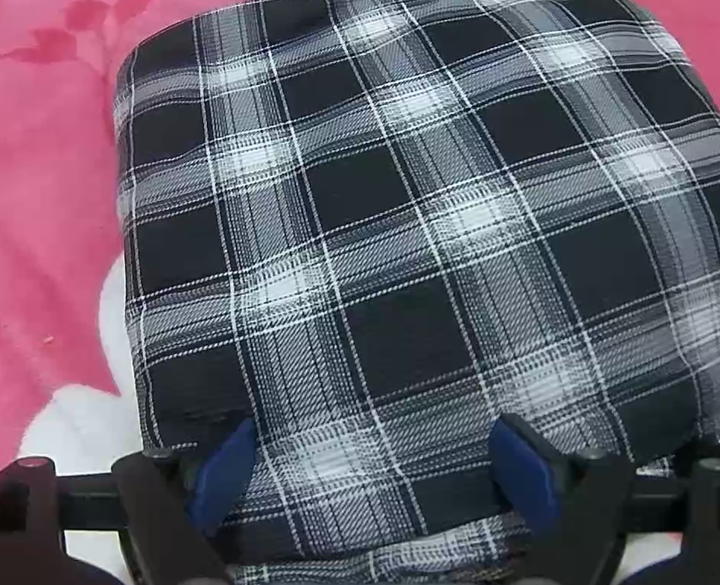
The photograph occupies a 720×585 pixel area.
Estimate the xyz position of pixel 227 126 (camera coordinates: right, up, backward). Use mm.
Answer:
(-52, 65, -212)

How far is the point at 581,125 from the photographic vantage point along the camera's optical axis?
184mm

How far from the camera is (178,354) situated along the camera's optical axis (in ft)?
0.548

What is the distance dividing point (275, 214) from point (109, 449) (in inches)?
3.78

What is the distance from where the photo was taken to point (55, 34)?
32.1 centimetres

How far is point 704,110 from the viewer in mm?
179

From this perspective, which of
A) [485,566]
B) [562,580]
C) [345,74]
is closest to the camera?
[562,580]

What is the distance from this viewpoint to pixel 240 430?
0.138 meters

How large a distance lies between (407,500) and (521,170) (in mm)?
110

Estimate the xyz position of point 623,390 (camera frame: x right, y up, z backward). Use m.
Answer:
(0.073, -0.027, -0.145)

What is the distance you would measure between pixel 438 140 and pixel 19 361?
0.175 meters

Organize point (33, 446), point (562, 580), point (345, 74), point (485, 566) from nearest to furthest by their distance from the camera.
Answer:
1. point (562, 580)
2. point (485, 566)
3. point (33, 446)
4. point (345, 74)

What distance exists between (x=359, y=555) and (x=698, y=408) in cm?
10.6

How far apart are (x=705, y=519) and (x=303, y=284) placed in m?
0.131

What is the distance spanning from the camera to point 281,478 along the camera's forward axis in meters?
0.146

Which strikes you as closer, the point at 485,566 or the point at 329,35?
the point at 485,566

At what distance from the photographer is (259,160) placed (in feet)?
0.663

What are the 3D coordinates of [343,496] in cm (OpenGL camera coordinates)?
(-0.4, -5.4, -14.3)

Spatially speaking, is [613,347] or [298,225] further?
[298,225]

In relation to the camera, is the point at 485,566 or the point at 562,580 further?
the point at 485,566

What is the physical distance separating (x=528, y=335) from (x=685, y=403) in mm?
52

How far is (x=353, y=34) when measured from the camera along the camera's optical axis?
0.763 feet

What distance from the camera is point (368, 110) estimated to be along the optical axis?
205 mm
